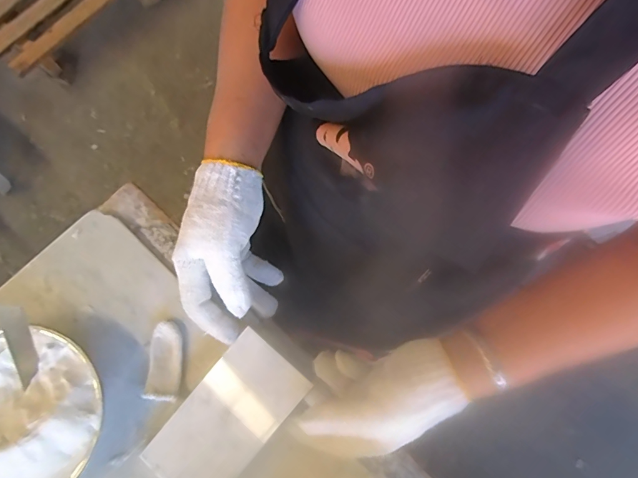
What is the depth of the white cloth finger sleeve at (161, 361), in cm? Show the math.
Opposite edges: (172, 319), (160, 401)
True span ≈ 7.7 cm
Apparent span = sqrt((172 - 160)^2 + (401 - 319)^2) = 83 px
Focal length ≈ 410 px
Distance = focal length * true span / apparent span = 410 * 7.7 / 83 = 38.0 cm
